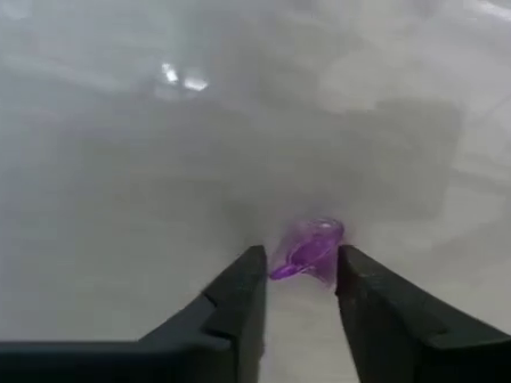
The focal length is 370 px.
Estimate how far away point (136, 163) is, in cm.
9.0
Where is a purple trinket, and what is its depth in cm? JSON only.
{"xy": [308, 251], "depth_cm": 9.9}
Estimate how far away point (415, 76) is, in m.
0.092
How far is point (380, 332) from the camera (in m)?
0.076
